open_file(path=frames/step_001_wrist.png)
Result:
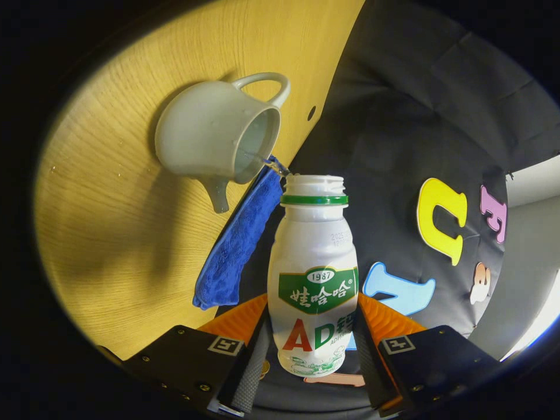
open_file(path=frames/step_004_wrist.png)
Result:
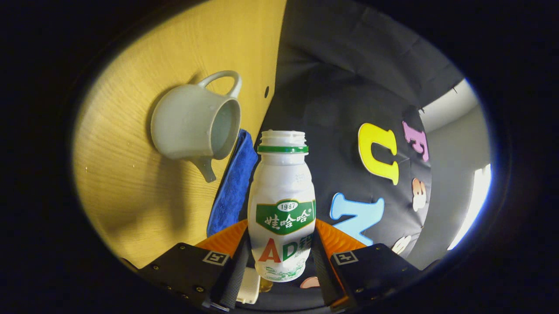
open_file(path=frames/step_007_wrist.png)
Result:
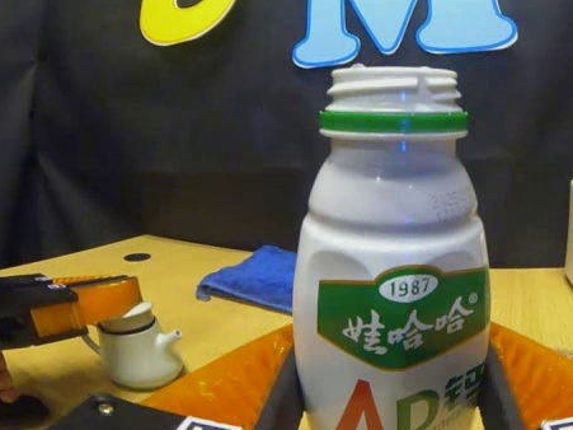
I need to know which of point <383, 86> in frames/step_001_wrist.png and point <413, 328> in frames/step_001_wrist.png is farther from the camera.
The farther one is point <383, 86> in frames/step_001_wrist.png.
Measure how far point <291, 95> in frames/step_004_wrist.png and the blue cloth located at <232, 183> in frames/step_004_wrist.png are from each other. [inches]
Somewhere around 21.6 inches.
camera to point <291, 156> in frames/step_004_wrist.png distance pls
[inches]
3.7 inches, roughly.
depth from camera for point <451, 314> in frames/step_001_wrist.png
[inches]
Approximately 15.4 inches.
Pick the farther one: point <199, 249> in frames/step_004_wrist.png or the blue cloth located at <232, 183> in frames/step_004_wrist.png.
It's the blue cloth located at <232, 183> in frames/step_004_wrist.png.
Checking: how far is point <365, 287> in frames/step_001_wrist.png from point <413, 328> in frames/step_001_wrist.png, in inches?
The distance is about 18.1 inches.
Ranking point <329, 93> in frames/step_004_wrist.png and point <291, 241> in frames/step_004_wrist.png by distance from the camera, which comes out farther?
Point <329, 93> in frames/step_004_wrist.png, it's more distant.
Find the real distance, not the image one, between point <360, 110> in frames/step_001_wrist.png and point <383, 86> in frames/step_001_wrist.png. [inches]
Around 6.2 inches, point to point.
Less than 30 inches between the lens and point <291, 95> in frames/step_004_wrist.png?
Yes
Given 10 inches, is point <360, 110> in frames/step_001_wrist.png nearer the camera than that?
No
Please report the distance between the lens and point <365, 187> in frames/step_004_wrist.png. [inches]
20.0 inches.
